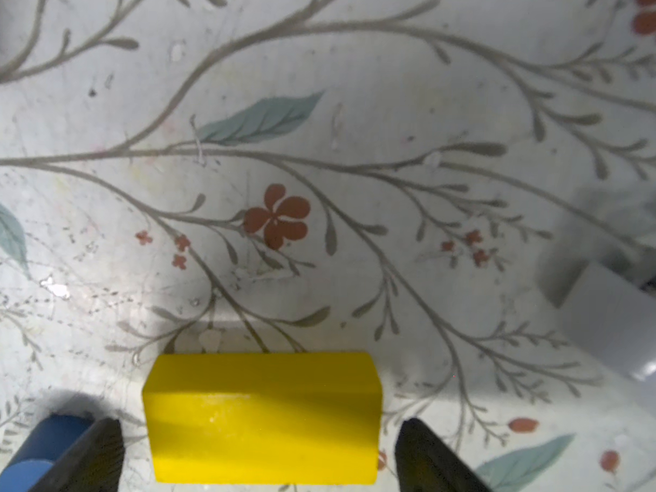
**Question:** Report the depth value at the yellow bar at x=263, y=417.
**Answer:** 91 millimetres.

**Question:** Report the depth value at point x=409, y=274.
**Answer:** 100 millimetres.

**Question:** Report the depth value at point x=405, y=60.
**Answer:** 82 millimetres.

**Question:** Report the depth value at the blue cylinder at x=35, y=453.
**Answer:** 90 millimetres.

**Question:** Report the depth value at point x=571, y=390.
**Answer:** 120 millimetres.

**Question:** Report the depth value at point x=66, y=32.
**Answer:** 68 millimetres.

